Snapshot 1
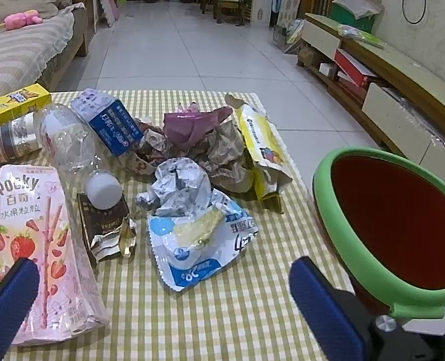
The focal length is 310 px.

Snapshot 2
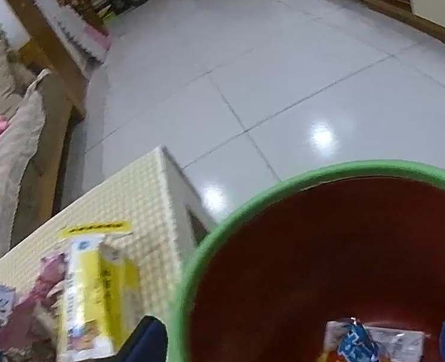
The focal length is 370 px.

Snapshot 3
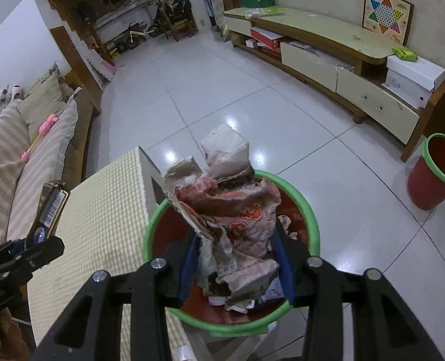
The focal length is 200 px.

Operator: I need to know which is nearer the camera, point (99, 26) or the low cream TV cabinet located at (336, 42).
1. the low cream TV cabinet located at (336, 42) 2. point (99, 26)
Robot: 1
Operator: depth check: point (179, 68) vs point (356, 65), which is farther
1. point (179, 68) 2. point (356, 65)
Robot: 1
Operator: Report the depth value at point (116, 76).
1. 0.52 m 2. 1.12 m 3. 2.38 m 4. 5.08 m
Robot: 3
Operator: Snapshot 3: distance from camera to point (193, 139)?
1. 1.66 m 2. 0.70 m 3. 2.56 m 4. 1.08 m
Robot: 4
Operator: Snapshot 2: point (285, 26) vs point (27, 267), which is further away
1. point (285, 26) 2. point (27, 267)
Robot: 1
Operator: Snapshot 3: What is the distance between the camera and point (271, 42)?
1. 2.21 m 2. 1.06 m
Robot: 2
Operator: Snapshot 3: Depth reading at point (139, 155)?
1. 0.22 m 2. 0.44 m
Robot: 2
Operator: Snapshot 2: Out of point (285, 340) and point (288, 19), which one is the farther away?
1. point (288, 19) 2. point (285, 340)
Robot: 1
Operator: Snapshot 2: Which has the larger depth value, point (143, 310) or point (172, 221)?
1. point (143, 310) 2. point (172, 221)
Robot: 2
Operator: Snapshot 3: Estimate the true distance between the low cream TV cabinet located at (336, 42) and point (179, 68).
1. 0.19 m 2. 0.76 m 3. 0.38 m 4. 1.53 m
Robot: 4
